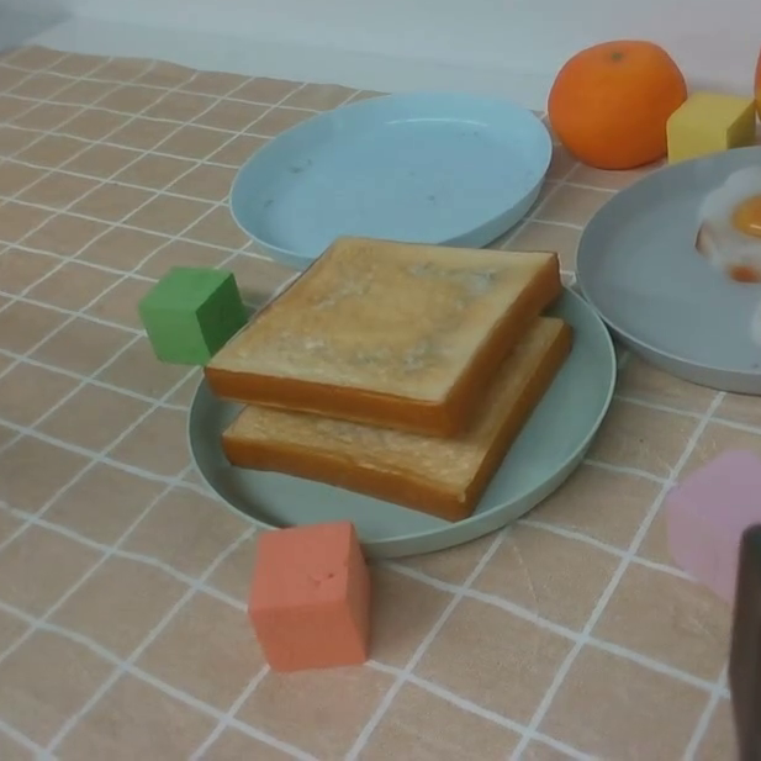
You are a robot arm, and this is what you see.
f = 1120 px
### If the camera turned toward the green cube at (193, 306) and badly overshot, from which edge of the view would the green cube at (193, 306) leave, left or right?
right

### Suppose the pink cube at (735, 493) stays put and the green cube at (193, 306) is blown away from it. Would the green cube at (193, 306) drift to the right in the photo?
no

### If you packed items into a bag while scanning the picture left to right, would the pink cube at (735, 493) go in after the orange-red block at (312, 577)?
yes

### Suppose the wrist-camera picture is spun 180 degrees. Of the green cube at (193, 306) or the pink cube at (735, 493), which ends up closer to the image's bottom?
the green cube

